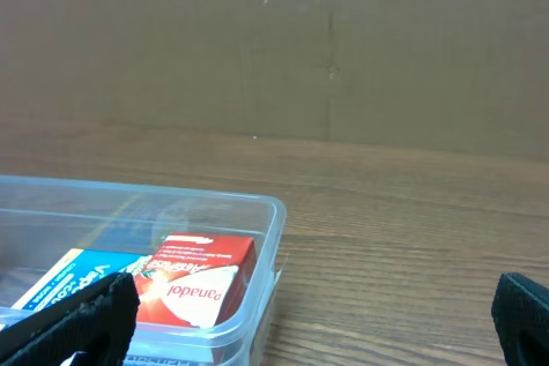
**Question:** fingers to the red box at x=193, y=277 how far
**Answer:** 183 millimeters.

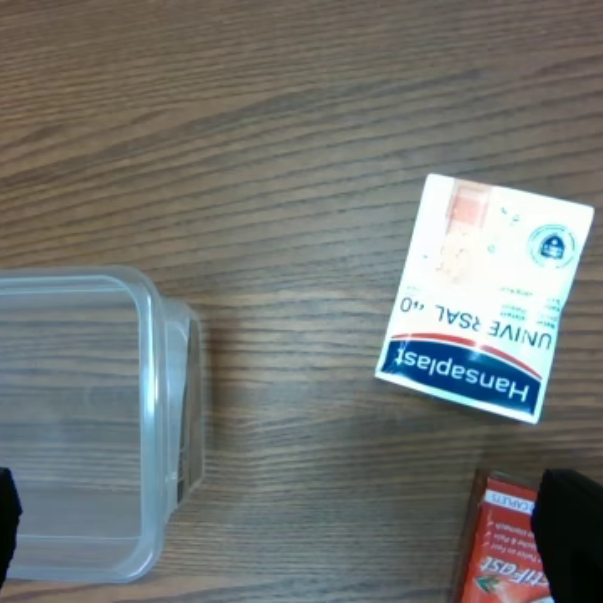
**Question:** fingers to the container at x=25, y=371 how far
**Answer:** 299 millimeters.

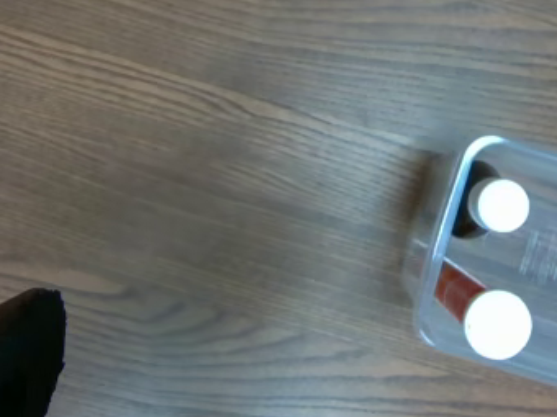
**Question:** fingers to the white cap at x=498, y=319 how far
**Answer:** 203 millimeters.

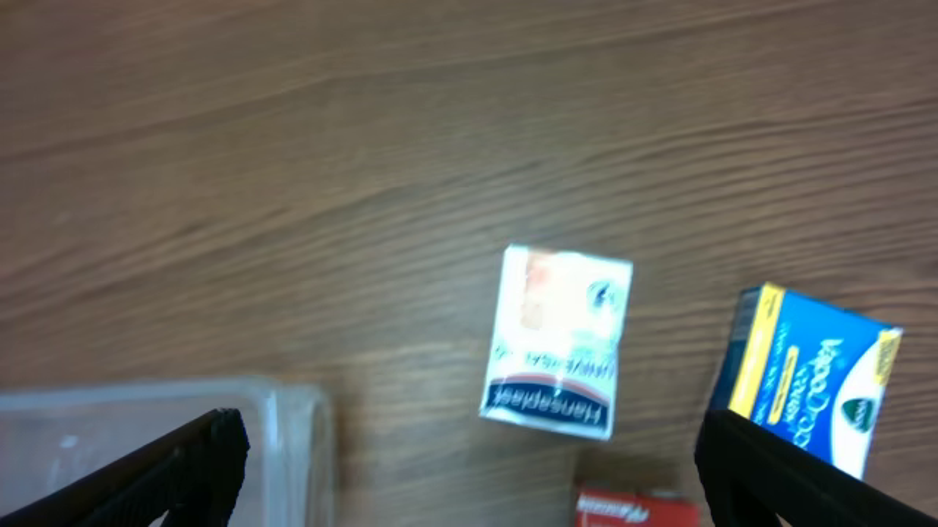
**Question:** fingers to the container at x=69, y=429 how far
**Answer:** 399 millimeters.

